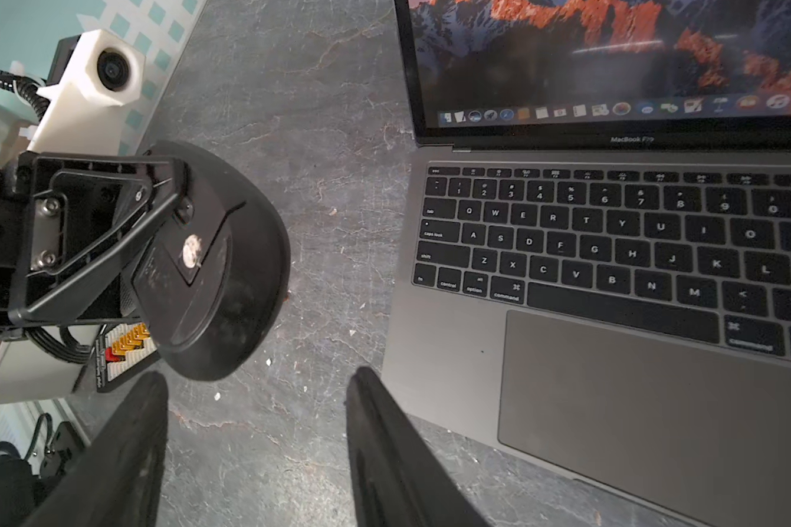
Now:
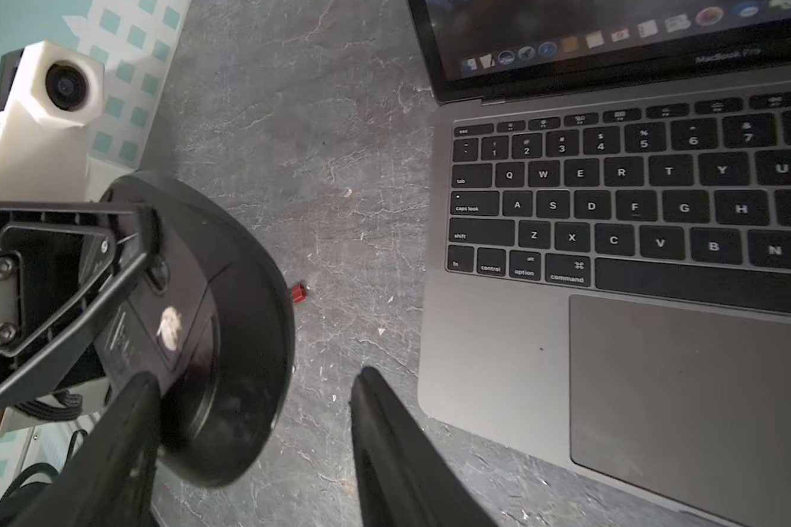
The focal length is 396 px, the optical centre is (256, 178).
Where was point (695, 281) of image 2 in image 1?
[598, 305]
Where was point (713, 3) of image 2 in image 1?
[624, 99]
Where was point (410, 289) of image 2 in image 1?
[380, 298]
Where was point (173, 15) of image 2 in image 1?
[179, 29]
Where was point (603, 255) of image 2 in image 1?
[534, 280]
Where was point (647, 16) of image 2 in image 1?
[579, 101]
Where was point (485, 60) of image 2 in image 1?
[458, 115]
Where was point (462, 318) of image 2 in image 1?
[422, 324]
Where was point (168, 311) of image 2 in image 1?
moved
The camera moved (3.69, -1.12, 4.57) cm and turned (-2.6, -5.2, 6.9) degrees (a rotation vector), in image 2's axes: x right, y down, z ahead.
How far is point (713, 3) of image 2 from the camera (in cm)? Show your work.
In image 1: (624, 99)
Lens distortion: small, but non-square pixels can throw off triangulation
Estimated depth ≈ 21.0 cm
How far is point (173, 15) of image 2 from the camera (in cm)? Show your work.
In image 1: (179, 29)
Lens distortion: small, but non-square pixels can throw off triangulation
Estimated depth ≈ 73.2 cm
